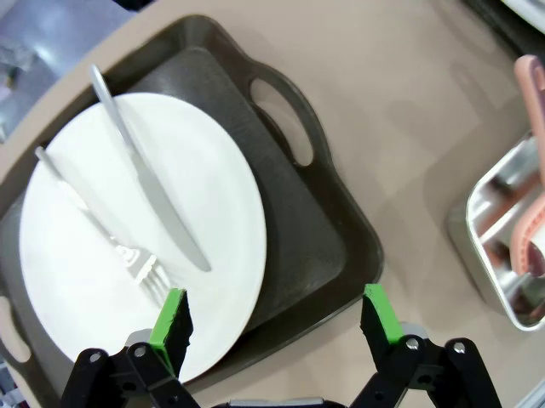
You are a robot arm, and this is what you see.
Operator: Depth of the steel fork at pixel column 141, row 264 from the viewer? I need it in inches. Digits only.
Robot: 9.3
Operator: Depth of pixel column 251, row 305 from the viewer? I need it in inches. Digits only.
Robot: 8.4
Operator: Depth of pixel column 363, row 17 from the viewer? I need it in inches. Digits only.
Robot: 10.0
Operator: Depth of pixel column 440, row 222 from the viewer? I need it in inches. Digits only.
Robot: 9.0
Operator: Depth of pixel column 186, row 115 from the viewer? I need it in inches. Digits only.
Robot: 9.3
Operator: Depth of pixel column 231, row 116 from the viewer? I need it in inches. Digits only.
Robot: 10.0
